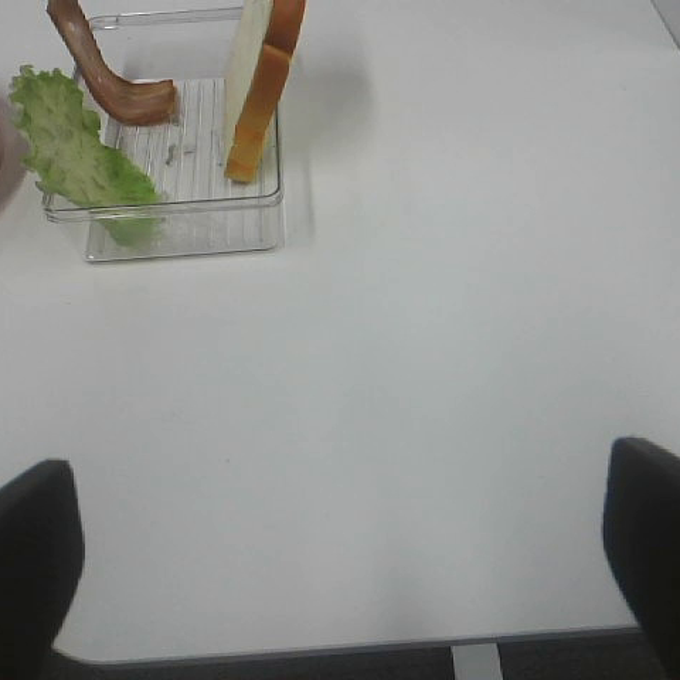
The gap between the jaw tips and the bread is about 314 mm.
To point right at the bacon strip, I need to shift 129 mm left and 34 mm up.
